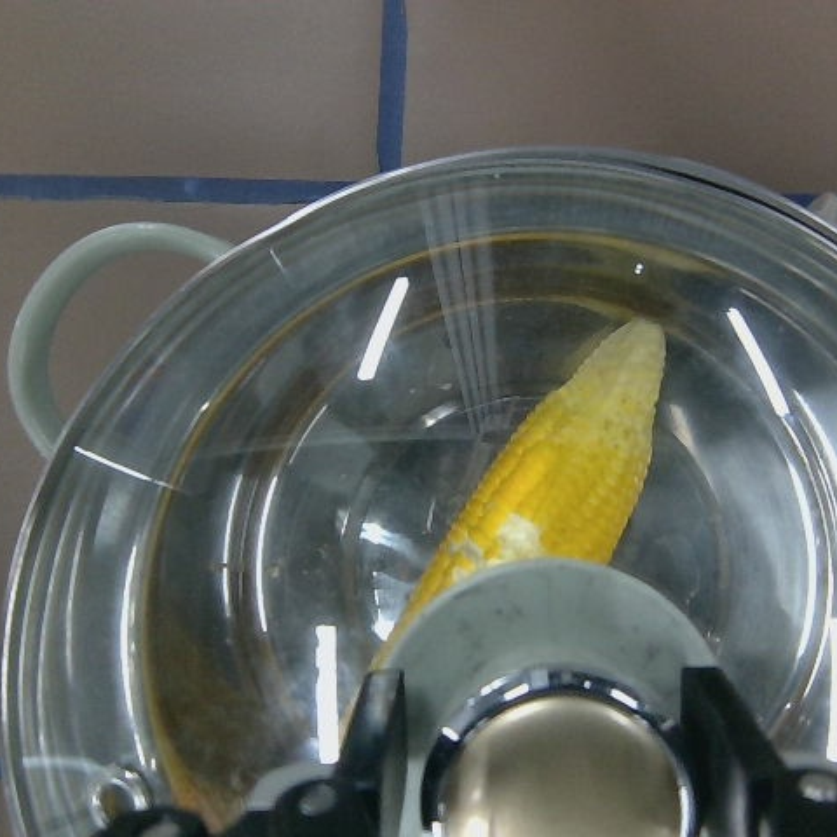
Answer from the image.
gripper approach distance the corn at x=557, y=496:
0.070 metres
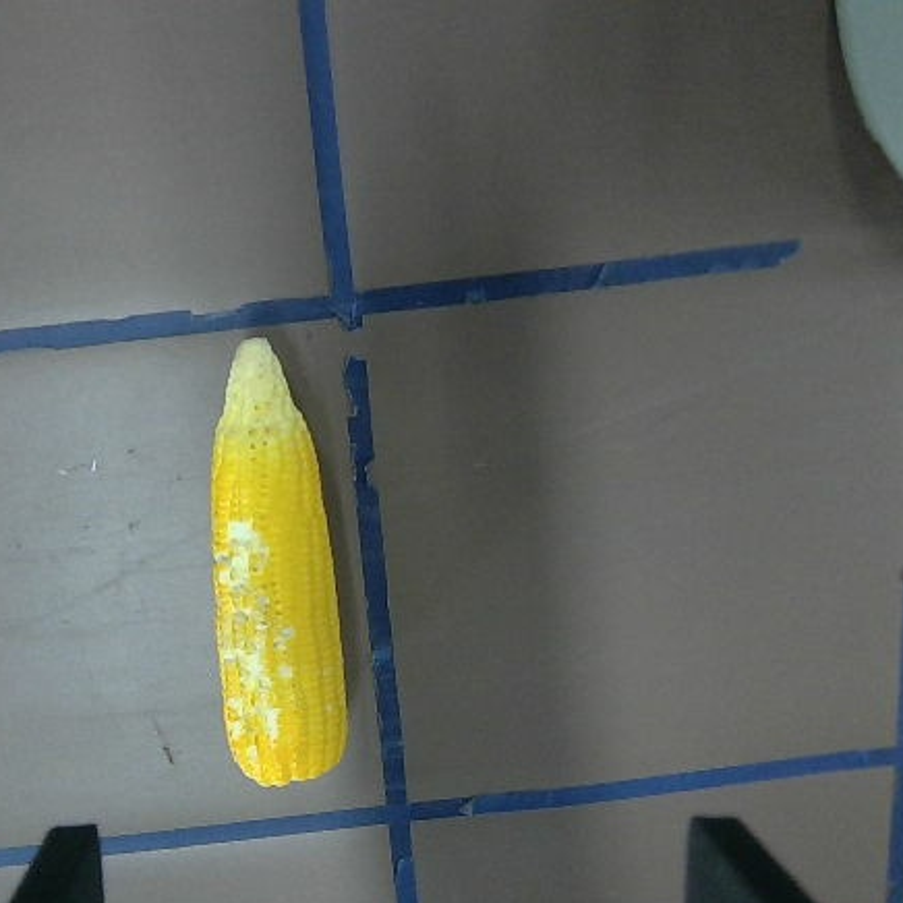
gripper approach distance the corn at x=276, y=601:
0.223 metres
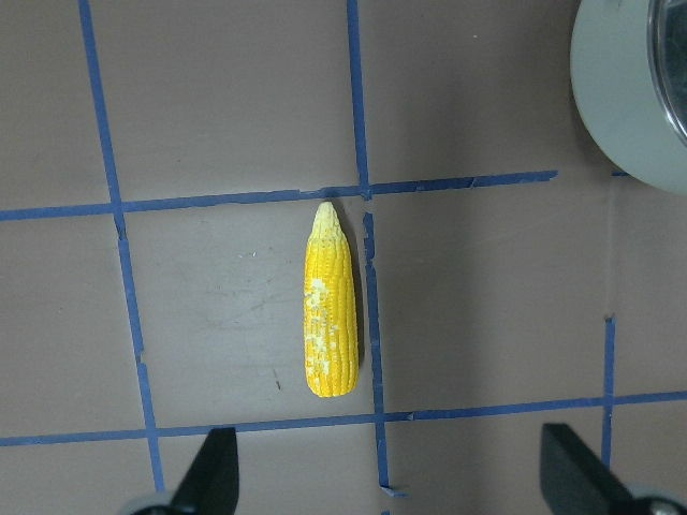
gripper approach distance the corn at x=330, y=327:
0.302 metres
